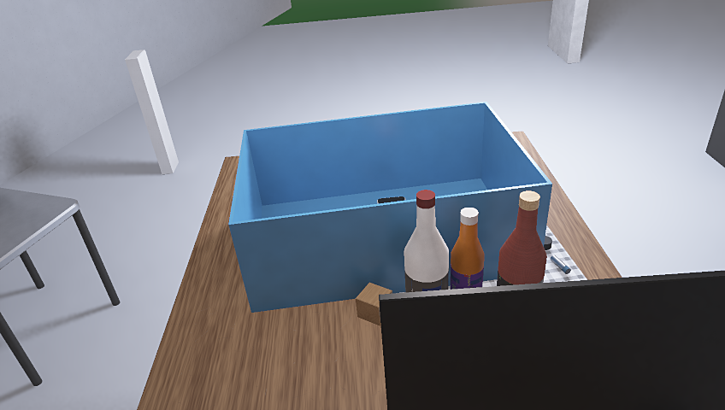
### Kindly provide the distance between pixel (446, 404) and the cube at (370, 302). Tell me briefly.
Roughly 53.4 cm in a straight line.

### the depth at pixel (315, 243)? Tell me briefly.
Estimated at 101.6 cm.

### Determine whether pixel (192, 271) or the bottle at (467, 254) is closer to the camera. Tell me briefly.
Looks like the bottle at (467, 254).

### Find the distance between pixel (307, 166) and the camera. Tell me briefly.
137.1 cm or so.

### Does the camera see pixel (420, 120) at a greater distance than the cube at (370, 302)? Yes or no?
Yes.

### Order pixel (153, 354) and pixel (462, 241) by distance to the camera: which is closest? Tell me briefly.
Pixel (462, 241).

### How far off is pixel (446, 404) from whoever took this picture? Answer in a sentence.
The depth is 48.7 cm.

